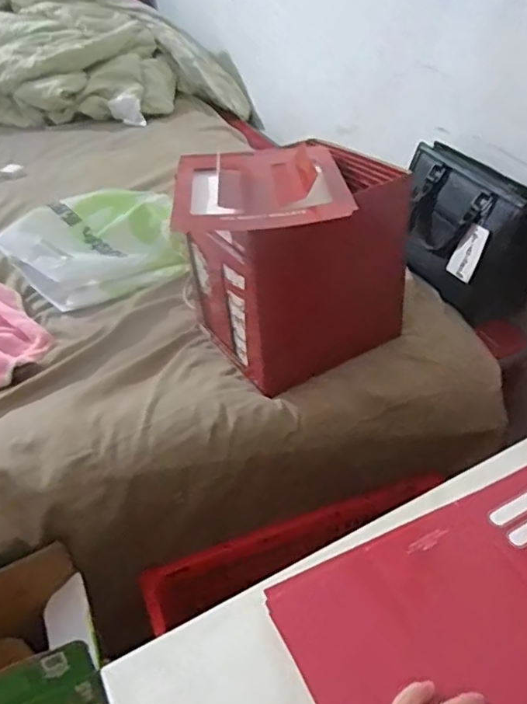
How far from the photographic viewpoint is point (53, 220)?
97.7 centimetres

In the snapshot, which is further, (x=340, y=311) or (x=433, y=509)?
(x=340, y=311)

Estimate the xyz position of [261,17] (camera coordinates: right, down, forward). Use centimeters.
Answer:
(-0.3, -88.7, 149.9)

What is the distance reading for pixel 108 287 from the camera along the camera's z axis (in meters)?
0.953

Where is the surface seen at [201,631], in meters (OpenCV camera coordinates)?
(-0.043, 0.194, 0.415)

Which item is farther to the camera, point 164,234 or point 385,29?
point 385,29

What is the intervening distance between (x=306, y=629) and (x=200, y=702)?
0.083 m

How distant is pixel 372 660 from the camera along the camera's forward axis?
39.9cm

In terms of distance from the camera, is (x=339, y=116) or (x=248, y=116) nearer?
(x=339, y=116)

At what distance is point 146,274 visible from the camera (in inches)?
38.64

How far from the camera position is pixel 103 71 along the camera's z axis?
1.533 m

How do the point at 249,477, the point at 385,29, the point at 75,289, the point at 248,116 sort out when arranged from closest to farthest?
1. the point at 249,477
2. the point at 75,289
3. the point at 385,29
4. the point at 248,116

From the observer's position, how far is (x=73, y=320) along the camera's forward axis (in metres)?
0.905

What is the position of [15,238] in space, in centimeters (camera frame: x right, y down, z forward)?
(-39.5, -18.1, 92.5)

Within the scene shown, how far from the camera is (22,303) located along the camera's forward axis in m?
0.924

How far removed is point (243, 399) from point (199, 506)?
13.9 centimetres

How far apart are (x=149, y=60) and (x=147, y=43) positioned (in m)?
0.041

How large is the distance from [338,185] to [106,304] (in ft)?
1.493

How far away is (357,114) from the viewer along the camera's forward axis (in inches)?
51.03

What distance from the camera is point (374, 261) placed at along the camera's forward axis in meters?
0.756

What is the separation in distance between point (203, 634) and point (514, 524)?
0.816 feet

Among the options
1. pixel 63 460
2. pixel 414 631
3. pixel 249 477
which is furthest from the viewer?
pixel 249 477

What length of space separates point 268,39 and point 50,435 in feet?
4.198
